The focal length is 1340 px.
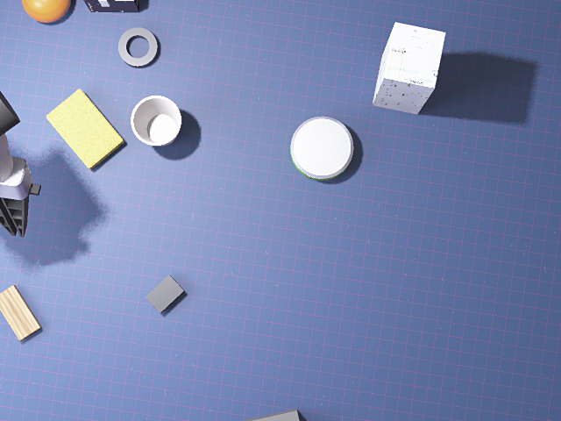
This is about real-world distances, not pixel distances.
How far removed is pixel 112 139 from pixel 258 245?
0.244m

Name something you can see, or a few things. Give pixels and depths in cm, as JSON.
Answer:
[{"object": "block", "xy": [18, 313], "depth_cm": 180.6}, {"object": "cup", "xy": [156, 121], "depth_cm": 183.9}]

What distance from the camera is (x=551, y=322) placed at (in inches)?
71.71

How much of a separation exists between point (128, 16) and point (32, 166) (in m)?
0.246

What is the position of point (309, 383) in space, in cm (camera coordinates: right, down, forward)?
(4.0, 23.5, 181.5)

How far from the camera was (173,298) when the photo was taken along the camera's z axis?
5.926ft

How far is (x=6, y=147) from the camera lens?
59.64 inches

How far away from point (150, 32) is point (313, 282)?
1.339ft

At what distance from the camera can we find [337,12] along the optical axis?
6.085 feet

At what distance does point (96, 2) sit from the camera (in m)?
1.794

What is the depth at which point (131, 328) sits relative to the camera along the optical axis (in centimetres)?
182.1

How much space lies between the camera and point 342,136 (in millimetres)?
1806

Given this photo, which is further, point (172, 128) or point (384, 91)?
point (172, 128)

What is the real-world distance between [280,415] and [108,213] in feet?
1.187

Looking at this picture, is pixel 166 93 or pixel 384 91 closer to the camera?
pixel 384 91

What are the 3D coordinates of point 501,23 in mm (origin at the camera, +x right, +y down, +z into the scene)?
(306, -259, 1853)

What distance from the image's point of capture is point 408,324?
1821 millimetres

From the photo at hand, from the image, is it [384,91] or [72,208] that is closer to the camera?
[384,91]
